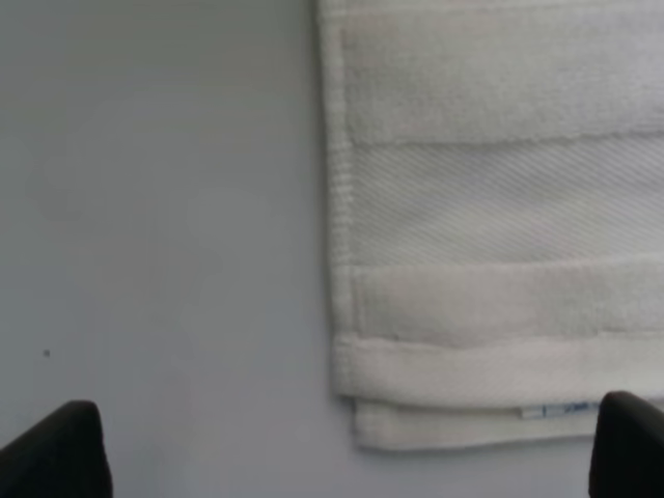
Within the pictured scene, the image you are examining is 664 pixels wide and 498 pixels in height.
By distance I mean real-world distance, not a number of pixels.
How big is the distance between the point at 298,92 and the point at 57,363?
0.09m

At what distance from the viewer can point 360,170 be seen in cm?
14.7

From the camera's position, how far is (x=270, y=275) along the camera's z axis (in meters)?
0.16

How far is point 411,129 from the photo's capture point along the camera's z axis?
0.472 feet

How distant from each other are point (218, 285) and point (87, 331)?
3.6 centimetres

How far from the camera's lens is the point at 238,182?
14.9 centimetres

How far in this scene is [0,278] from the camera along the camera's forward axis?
0.515ft

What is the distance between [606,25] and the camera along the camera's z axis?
137mm

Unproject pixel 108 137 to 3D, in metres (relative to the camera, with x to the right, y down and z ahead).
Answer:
(-0.052, -0.026, 0.147)

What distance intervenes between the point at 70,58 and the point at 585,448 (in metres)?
0.16

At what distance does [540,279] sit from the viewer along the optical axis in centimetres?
15.3

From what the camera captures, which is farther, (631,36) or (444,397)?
(444,397)

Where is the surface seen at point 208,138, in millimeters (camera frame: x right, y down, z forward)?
(-29, -26, 146)

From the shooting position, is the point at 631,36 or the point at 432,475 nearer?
the point at 631,36

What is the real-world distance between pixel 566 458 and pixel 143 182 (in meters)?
0.13

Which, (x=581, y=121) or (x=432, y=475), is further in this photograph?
(x=432, y=475)

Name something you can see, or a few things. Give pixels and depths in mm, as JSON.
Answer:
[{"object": "small label", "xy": [560, 412], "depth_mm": 164}]

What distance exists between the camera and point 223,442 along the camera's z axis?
0.17m
